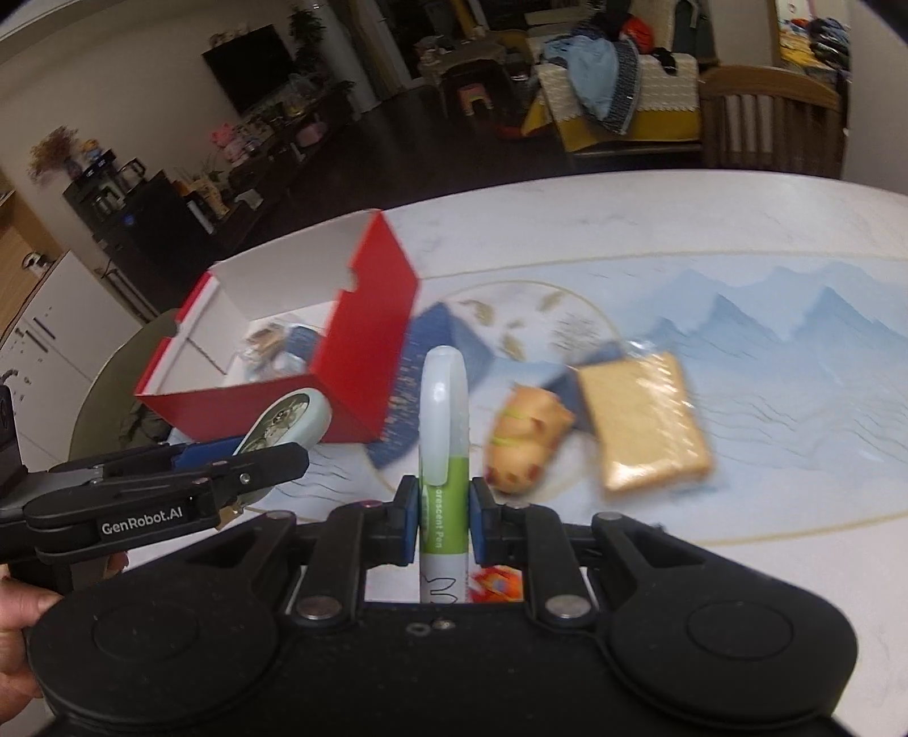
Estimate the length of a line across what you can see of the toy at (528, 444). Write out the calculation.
Actual span ~ 4.5 cm
Endpoints: (495, 424), (550, 457)
Span in pixels = sqrt((550 - 495)**2 + (457 - 424)**2) = 64 px
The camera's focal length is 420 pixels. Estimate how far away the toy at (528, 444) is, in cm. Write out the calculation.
Depth = focal length * actual span / span in pixels = 420 * 4.5 / 64 = 29.5 cm
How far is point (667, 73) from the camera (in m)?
1.178
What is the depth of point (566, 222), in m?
0.455
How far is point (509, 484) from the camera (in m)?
0.273
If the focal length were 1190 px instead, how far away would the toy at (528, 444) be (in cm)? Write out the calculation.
Depth = focal length * actual span / span in pixels = 1190 * 4.5 / 64 = 83.7 cm
